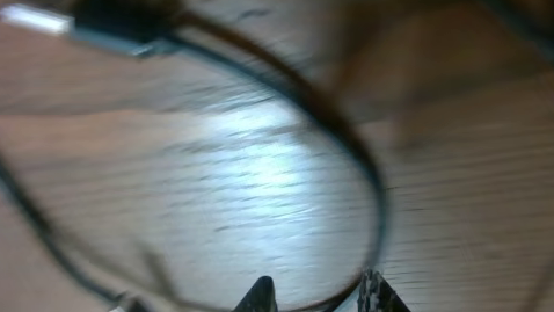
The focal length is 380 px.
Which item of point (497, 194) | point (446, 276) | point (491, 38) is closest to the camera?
point (491, 38)

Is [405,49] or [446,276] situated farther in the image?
[446,276]

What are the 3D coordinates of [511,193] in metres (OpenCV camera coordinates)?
(0.077, 0.012, 0.115)

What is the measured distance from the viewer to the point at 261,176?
0.127 m

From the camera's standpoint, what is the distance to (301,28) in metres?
0.100

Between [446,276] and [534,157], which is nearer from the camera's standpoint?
[534,157]

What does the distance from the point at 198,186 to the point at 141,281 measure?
0.064m

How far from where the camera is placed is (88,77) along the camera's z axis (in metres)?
0.118

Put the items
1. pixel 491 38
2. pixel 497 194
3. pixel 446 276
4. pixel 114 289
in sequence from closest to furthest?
pixel 491 38 → pixel 497 194 → pixel 446 276 → pixel 114 289

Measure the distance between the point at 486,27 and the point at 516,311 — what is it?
119 mm

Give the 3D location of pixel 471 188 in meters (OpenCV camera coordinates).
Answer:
(0.063, 0.011, 0.117)

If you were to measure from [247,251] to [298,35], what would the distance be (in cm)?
8.5

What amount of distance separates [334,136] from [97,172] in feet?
0.276

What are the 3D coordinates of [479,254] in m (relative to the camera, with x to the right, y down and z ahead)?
(0.075, 0.036, 0.131)

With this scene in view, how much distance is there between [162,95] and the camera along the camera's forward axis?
0.384ft

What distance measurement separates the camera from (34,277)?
6.93 inches

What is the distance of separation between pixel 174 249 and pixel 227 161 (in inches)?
2.00

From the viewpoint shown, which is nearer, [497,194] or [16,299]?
[497,194]

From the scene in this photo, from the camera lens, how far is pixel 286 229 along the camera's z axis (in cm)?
13.8

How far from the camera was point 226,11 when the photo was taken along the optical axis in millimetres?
101

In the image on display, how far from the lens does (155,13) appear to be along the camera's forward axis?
104mm

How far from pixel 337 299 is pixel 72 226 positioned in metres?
0.111

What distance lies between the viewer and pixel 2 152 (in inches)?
5.45
